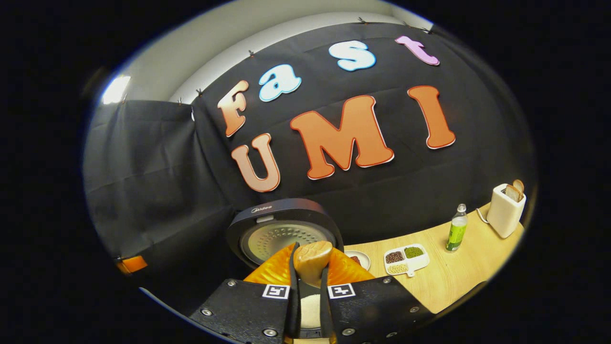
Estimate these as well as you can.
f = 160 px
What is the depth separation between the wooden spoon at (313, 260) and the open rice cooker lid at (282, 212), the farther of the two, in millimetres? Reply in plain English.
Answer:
I'd say 126 mm.
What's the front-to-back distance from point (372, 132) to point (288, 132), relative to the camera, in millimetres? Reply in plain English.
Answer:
Around 131 mm, I think.
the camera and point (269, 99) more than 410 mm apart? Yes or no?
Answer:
Yes
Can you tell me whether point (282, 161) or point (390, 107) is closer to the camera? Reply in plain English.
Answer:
point (390, 107)
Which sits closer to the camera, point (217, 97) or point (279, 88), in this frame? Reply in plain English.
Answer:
Going with point (279, 88).
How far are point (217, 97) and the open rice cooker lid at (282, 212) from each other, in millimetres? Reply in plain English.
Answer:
That's roughly 1073 mm.
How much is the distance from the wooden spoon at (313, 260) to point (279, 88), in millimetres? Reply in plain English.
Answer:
Close to 788 mm.
